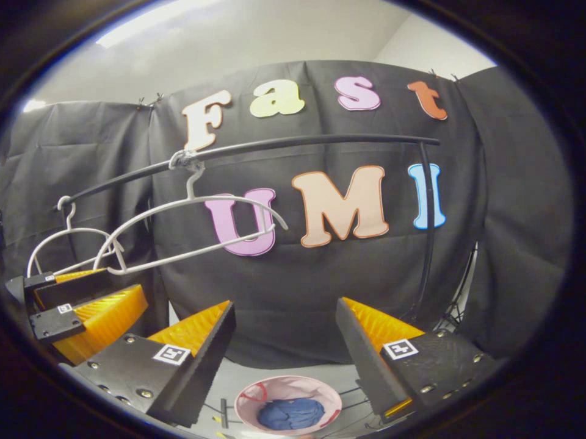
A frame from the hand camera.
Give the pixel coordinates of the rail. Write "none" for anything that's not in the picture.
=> (x=306, y=141)
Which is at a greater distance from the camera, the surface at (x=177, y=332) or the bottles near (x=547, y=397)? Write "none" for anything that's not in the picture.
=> none
